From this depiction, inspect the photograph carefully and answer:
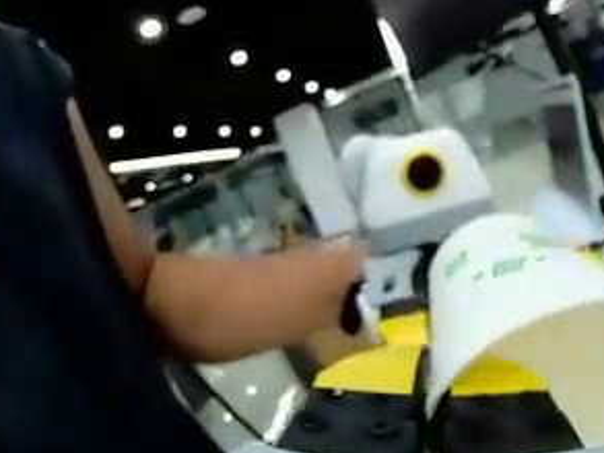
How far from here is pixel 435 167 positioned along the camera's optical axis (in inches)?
9.12

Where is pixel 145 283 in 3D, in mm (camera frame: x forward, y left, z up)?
(419, 160, -60)

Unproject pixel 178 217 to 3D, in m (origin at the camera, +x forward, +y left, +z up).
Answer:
(6.955, 2.032, 0.092)

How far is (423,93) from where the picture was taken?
651.2 cm

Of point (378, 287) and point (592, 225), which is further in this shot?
point (592, 225)

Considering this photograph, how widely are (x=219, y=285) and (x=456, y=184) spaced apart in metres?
0.246

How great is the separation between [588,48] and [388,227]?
643.3 centimetres

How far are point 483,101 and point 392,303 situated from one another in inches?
263.73

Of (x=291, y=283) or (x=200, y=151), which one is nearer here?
(x=291, y=283)

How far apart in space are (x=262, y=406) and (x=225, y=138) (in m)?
4.754

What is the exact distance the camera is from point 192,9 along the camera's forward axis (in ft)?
10.537

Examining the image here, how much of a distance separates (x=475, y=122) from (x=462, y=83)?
659 millimetres

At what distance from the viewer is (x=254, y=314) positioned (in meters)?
0.386

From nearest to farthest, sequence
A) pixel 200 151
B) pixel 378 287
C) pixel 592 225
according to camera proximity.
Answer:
pixel 378 287 → pixel 592 225 → pixel 200 151

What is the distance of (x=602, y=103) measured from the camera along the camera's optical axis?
492.6cm

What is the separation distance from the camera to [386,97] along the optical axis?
6789 mm

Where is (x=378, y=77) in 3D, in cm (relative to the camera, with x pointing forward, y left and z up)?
(673.7, -119.6, 242.8)

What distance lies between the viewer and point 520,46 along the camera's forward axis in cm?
567.2

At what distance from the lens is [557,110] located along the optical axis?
2.074 feet

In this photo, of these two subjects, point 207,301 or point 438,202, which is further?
point 207,301

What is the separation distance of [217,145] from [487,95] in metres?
4.348

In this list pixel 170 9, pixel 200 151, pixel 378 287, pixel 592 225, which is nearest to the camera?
pixel 378 287

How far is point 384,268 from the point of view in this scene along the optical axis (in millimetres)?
237
